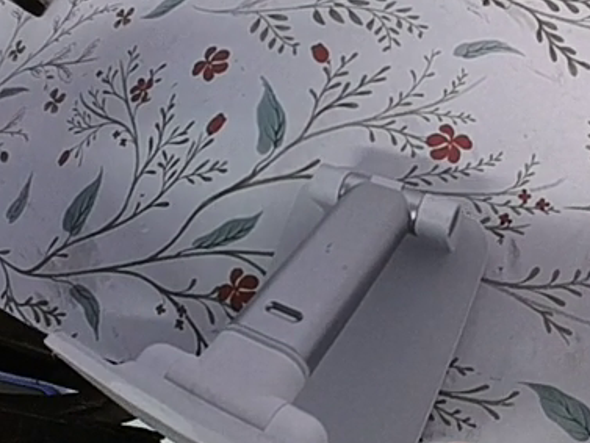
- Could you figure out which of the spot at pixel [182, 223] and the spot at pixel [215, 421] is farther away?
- The more distant is the spot at pixel [182, 223].
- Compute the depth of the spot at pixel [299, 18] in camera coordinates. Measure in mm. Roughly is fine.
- Its depth is about 206 millimetres.
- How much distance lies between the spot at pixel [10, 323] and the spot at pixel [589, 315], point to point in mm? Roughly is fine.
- It's about 167 millimetres.
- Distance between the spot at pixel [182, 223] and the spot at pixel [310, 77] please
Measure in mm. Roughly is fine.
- Somewhere around 74 millimetres.
